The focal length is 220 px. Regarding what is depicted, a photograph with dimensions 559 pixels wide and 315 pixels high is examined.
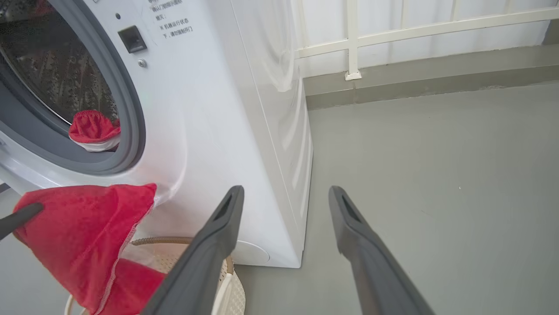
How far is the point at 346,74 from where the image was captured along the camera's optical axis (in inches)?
41.37

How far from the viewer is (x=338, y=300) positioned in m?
0.41

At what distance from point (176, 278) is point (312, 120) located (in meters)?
0.96

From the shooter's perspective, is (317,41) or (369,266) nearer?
(369,266)

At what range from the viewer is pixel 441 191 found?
53.8 centimetres

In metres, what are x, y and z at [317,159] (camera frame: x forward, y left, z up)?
(0.747, -0.131, 0.058)

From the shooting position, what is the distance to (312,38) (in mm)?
1011

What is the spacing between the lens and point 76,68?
540 millimetres

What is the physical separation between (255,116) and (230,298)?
0.952ft

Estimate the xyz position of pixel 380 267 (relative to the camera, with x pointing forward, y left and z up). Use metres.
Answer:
(0.065, -0.031, -0.028)

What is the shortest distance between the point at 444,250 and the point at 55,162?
76.4 cm

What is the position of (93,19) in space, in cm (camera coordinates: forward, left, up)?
(20.1, 18.4, 15.4)

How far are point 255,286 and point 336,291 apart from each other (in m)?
0.17

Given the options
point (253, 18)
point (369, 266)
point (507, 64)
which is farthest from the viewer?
point (507, 64)

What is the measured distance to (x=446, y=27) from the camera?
0.87m

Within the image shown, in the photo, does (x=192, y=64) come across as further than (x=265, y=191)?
No

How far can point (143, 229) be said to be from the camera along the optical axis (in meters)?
0.44

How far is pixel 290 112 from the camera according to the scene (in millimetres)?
437

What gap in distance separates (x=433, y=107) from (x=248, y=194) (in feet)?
2.90

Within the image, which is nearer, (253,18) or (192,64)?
(192,64)

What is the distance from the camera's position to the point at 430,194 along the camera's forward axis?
0.54 m

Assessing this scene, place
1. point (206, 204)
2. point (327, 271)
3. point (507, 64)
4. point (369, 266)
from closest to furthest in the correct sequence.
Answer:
point (369, 266) < point (206, 204) < point (327, 271) < point (507, 64)

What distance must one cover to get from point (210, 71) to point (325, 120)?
800 millimetres
